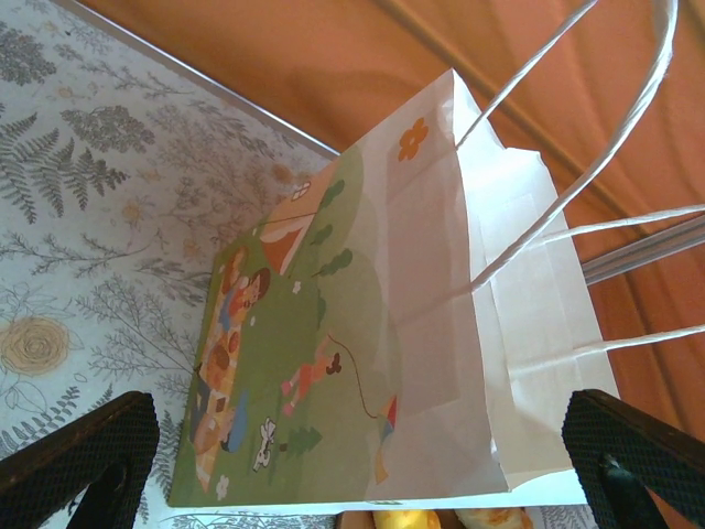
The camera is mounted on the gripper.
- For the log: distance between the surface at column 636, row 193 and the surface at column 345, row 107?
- 510 millimeters.
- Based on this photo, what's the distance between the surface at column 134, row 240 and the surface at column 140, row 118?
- 132 millimeters.
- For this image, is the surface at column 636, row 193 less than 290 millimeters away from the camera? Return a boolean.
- False
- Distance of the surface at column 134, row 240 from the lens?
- 359 millimeters.
